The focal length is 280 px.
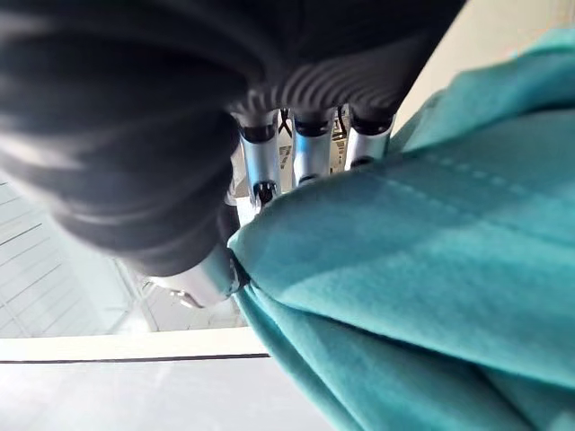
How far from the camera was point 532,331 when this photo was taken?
0.063m

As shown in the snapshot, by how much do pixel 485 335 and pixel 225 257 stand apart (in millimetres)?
75

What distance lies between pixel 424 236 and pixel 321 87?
0.047 metres

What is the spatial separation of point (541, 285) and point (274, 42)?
0.078 metres

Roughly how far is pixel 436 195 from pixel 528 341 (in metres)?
0.039

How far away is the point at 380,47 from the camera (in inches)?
2.48

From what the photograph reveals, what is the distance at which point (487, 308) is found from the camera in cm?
6.8

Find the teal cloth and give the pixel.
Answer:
(432,269)

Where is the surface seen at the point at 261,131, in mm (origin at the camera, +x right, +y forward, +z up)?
(-6, 130, 45)

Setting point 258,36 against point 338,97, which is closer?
point 258,36

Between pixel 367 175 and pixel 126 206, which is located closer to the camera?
pixel 126 206

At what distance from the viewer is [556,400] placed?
63 mm

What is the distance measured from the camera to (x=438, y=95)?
0.083 meters

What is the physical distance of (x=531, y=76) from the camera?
0.069 meters

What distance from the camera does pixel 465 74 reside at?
0.078m

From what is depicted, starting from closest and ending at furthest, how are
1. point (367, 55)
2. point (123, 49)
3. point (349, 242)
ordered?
point (123, 49), point (367, 55), point (349, 242)

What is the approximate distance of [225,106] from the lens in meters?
0.061

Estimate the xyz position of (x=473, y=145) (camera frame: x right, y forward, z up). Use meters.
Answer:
(0.052, 0.074, 0.022)
